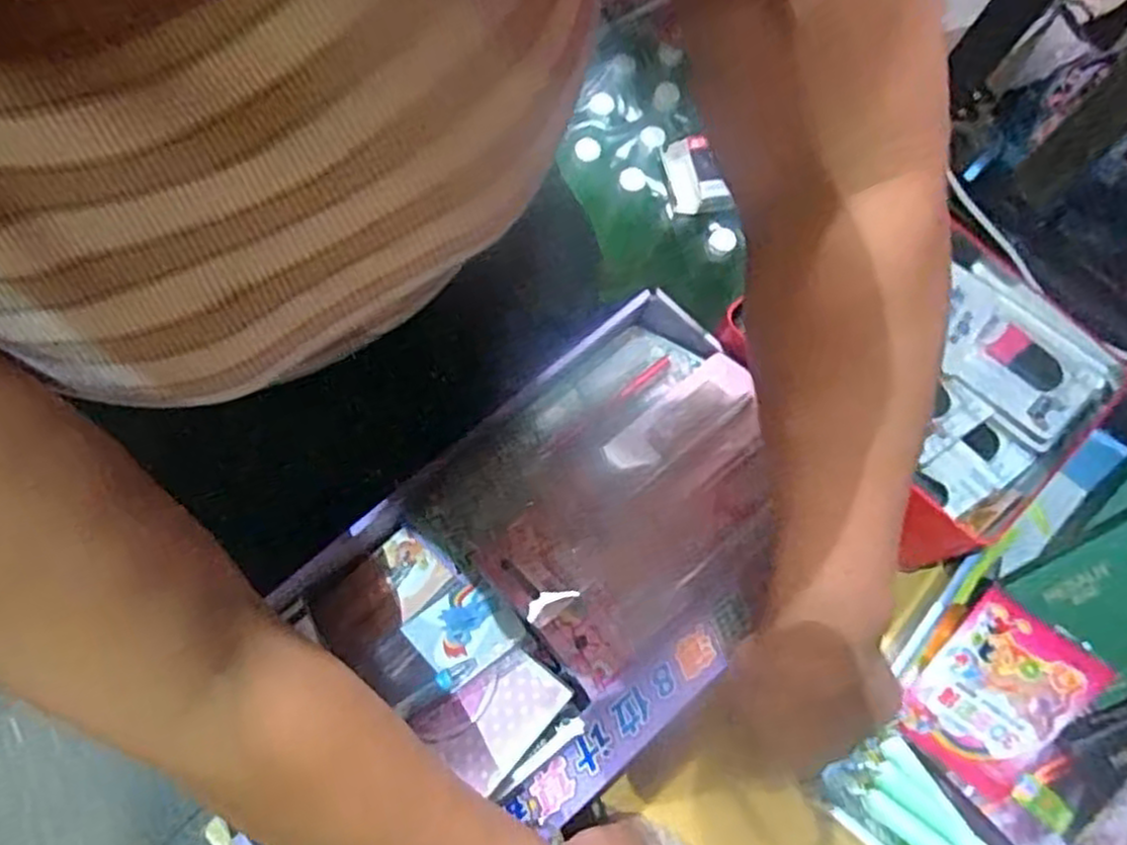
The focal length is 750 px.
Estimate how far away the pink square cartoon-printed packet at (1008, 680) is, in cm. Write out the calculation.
Edge pixels: (1058, 631), (945, 770)
Actual size ≈ 10.6 cm
Size in the image = √((1058 − 945)² + (770 − 631)²) = 179 px
Distance = focal length × actual size / size in the image = 750 × 10.6 / 179 = 44.4 cm
